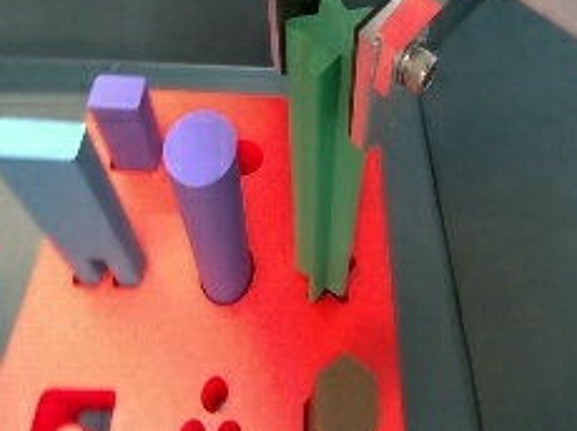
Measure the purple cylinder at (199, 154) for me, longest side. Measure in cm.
10.1cm.

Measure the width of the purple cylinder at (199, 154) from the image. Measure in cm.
2.9cm.

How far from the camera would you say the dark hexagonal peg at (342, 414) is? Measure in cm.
17.6cm.

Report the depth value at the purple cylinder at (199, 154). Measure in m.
0.173m.

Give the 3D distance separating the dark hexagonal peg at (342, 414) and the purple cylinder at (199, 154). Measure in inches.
4.3in.

